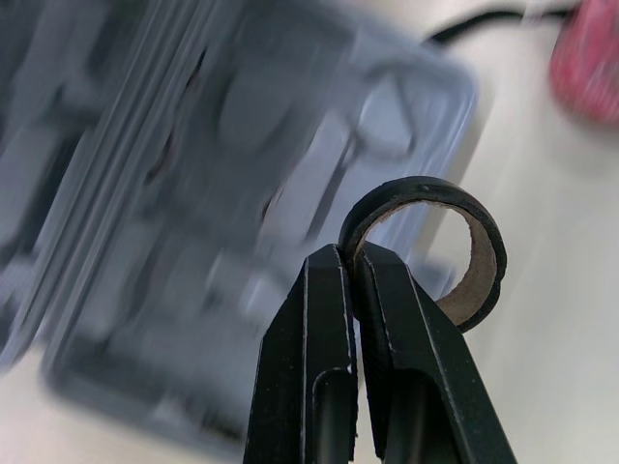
1. Find the distance between point (446, 347) and the dark tape roll at (421, 185). Report lengths in millimetres. Leave out the unit.
34
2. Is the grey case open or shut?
Open
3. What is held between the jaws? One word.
Tape
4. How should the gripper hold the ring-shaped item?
Gently by its rim, without crushing it
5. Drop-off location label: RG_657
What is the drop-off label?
RG_657
